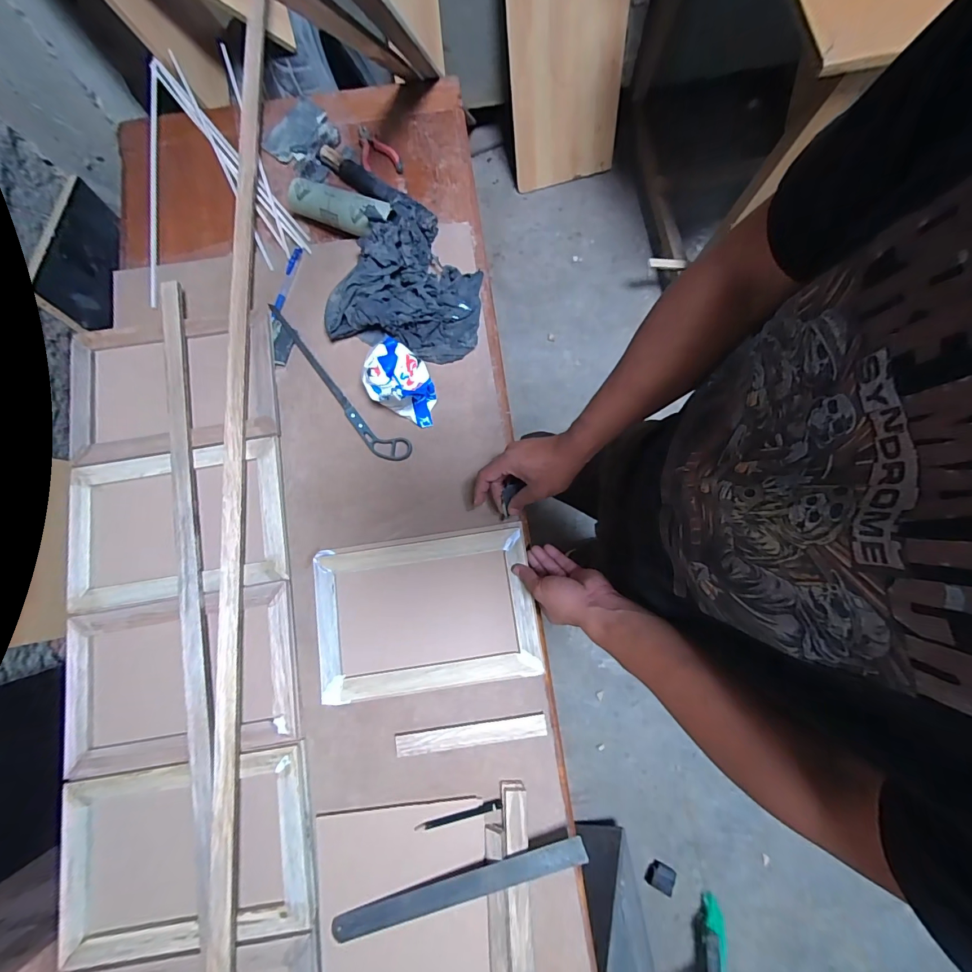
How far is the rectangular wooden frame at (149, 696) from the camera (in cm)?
55.8
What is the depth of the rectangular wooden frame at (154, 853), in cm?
52.9
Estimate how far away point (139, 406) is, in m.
0.621
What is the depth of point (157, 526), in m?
0.584
